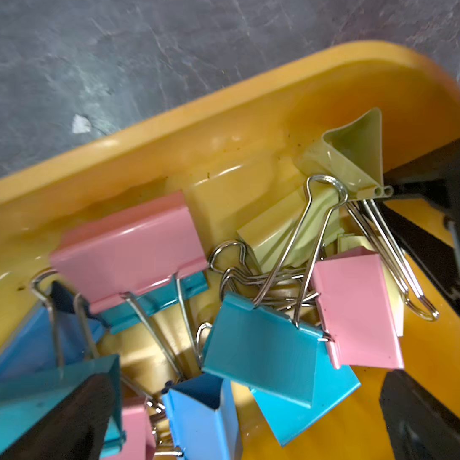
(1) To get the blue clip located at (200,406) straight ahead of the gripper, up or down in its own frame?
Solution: down
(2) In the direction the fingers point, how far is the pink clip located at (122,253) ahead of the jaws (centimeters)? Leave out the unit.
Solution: 2.6
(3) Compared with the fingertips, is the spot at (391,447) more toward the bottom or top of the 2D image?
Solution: bottom
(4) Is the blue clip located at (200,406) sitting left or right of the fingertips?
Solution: left
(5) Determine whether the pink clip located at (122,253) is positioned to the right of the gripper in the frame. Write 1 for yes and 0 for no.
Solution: 0
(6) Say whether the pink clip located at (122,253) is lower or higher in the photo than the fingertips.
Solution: higher
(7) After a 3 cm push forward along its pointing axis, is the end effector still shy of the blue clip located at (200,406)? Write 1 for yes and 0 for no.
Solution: 0
